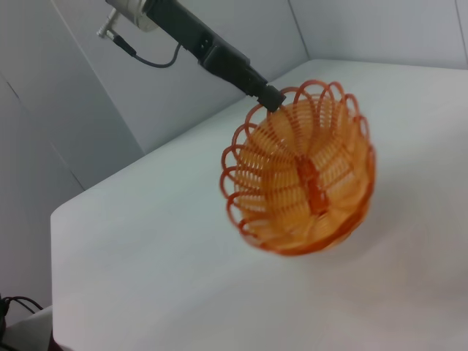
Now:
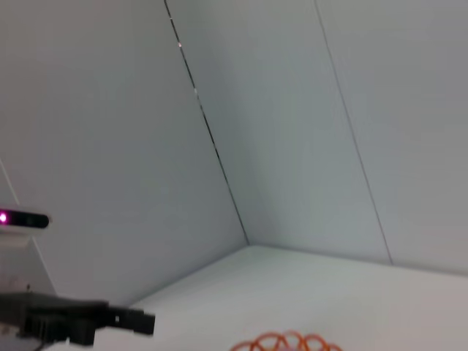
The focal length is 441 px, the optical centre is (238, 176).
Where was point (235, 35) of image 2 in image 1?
out of view
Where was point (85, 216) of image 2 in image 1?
[132, 40]
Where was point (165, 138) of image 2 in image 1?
out of view
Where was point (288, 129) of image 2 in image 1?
out of view
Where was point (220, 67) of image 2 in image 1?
out of view
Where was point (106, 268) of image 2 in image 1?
[162, 92]
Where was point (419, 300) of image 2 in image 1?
out of view
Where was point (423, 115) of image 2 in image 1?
out of view
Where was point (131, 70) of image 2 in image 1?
out of view
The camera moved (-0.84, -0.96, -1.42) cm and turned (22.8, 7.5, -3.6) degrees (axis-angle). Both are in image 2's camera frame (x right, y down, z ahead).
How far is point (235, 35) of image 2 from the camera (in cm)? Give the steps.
In image 1: out of view, so can't triangulate
Depth by eye: about 80.4 cm
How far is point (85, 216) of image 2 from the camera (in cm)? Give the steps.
In image 1: (132, 40)
Lens distortion: small
Without the rotation = (132, 40) rotated by (-22.8, -7.5, 3.6) degrees = (77, 210)
Shift in x = 77 - 85 = -8 px, too small to triangulate
Depth by eye: about 82.5 cm
